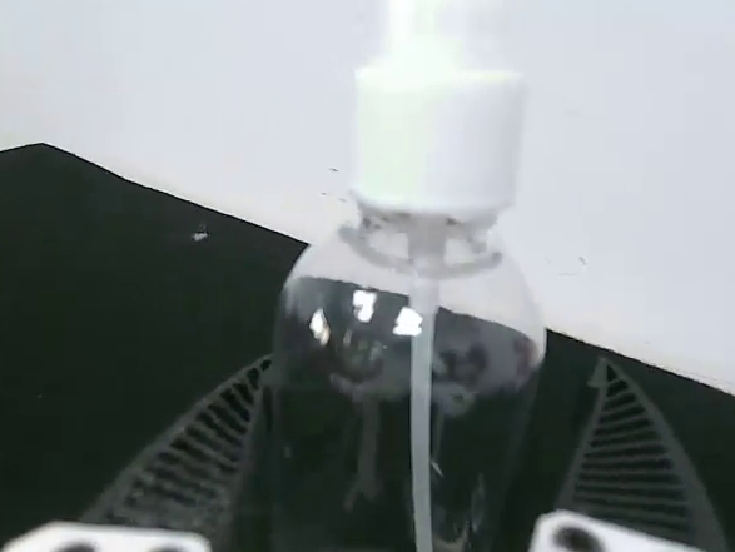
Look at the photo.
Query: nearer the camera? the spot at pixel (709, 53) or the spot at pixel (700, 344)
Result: the spot at pixel (709, 53)
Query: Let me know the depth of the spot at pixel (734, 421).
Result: approx. 201 millimetres
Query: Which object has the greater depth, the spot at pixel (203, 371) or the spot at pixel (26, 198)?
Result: the spot at pixel (26, 198)
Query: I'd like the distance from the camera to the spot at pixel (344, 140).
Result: approx. 280 millimetres
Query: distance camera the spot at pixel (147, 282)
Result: approx. 242 millimetres
